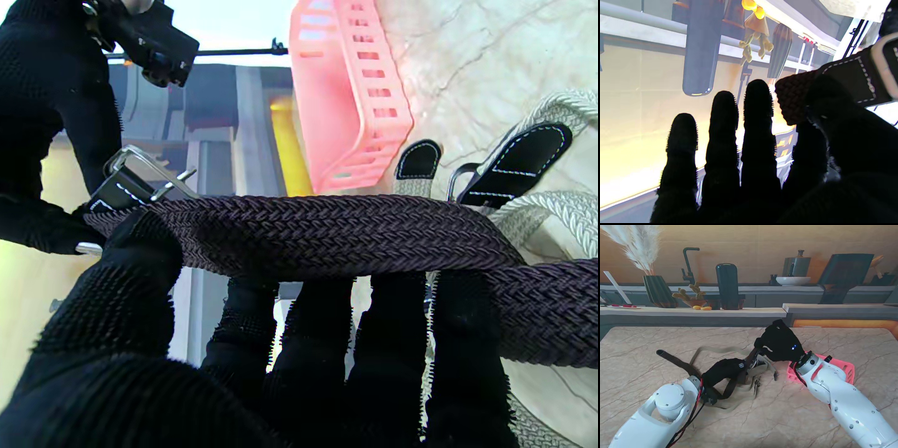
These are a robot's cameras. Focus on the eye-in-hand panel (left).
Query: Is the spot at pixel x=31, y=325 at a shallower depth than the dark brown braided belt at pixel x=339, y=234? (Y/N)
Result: N
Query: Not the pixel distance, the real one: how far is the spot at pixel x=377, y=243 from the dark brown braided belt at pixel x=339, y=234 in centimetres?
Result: 1.2
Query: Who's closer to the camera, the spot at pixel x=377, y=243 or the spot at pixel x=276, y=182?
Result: spot at pixel x=377, y=243
